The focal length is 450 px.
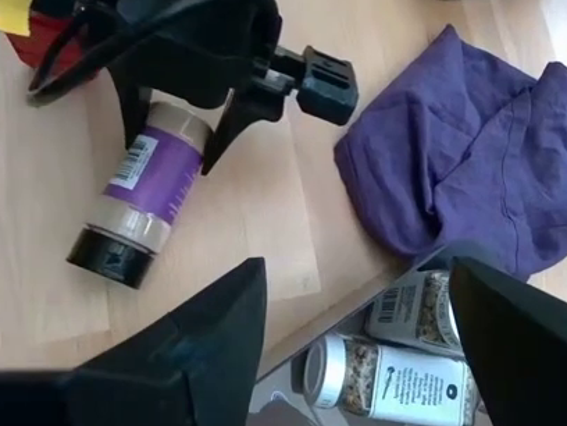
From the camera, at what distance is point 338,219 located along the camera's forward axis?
33.8 cm

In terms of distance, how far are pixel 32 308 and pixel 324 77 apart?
22.5 centimetres

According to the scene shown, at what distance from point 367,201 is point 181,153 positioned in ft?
0.45

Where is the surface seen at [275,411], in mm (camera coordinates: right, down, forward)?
(-4, 130, 298)

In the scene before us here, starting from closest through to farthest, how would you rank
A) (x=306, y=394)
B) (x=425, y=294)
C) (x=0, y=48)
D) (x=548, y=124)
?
(x=425, y=294)
(x=306, y=394)
(x=0, y=48)
(x=548, y=124)

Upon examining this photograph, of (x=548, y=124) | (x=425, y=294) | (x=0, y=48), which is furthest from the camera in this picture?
(x=548, y=124)

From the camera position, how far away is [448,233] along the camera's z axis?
12.25 inches

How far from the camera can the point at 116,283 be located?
0.977 ft

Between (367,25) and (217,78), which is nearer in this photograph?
(217,78)

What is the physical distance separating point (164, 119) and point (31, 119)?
0.317ft

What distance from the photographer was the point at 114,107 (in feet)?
1.05

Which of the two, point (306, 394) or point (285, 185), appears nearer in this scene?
point (306, 394)

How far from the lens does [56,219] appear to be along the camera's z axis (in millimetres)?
299

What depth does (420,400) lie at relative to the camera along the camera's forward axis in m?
0.28

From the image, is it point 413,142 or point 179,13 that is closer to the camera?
point 179,13

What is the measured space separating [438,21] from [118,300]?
35.5 centimetres

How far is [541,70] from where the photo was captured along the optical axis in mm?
413

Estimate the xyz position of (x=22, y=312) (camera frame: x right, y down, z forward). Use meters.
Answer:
(-0.158, 0.061, 0.284)

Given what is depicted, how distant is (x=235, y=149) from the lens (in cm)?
33.3

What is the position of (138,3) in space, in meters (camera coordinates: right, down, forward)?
(-0.059, -0.086, 0.186)

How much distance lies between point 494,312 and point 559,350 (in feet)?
0.06

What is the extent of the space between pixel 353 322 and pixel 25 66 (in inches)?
11.31

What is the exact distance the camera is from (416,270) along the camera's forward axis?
270 millimetres
